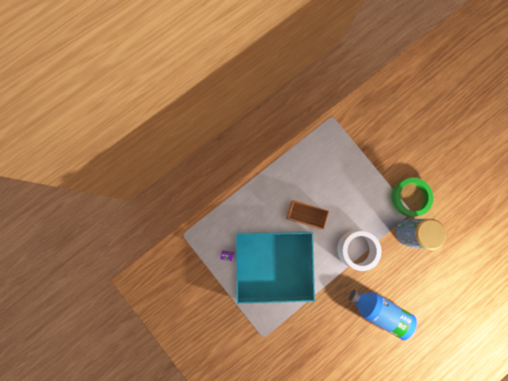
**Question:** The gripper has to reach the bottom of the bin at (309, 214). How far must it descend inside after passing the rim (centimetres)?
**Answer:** 4.2 centimeters

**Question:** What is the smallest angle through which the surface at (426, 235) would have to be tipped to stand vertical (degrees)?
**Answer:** 90°

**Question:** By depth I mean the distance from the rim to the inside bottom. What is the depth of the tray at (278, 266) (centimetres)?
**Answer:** 4.7 centimeters

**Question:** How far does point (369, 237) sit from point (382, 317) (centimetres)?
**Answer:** 19.1 centimeters

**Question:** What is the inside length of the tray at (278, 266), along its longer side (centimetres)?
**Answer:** 18.5 centimeters

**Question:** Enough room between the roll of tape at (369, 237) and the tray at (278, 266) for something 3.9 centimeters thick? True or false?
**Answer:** True

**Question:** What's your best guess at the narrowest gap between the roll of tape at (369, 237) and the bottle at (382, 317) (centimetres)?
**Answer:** 5.1 centimeters

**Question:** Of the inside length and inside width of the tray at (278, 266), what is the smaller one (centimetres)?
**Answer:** 16.1 centimeters

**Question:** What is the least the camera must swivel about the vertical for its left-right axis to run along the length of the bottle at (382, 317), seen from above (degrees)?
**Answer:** 30°

